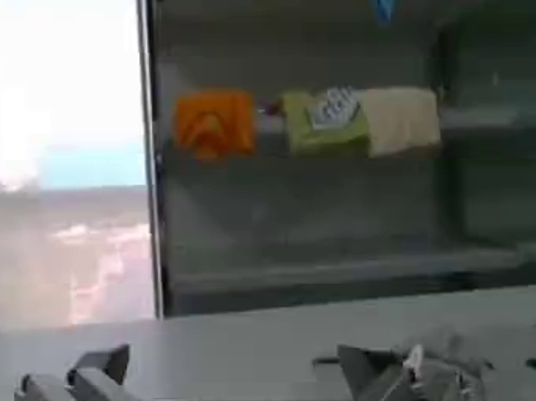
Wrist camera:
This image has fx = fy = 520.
1. the cloth at (213, 115), width
(1) 104.5 centimetres (2) 17.4 centimetres (3) 31.6 centimetres (4) 57.5 centimetres
2
2. What's the z-distance of the cloth at (213, 115) from the camera?
(1) 116.3 centimetres (2) 218.9 centimetres (3) 61.8 centimetres
1
